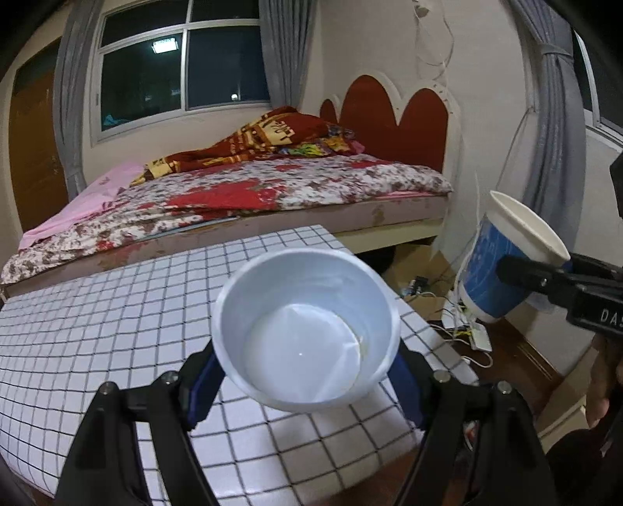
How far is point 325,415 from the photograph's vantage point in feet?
0.718

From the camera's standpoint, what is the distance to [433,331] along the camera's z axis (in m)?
0.305

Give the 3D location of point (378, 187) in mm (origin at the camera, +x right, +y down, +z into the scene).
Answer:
(258, -269, 767)

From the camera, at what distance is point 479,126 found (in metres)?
0.667

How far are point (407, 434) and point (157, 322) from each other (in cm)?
39.5

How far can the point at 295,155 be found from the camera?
4.335ft

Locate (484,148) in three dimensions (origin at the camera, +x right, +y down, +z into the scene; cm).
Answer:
(75.4, -48.6, 69.2)

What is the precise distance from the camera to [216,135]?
166.2 centimetres

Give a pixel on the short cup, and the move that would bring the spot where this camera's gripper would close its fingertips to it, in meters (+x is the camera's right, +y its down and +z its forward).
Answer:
(305,330), offset (0.001, 0.002, 0.001)

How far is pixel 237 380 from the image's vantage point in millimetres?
79

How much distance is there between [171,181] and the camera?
0.895 metres

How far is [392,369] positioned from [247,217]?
0.587 m

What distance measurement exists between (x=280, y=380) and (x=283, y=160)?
1.304m

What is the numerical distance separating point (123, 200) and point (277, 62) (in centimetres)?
165.0

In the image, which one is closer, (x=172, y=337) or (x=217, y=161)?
(x=172, y=337)

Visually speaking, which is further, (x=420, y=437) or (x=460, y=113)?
(x=460, y=113)

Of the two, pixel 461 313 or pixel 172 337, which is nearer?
pixel 172 337

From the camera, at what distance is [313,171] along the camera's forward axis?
92.0cm
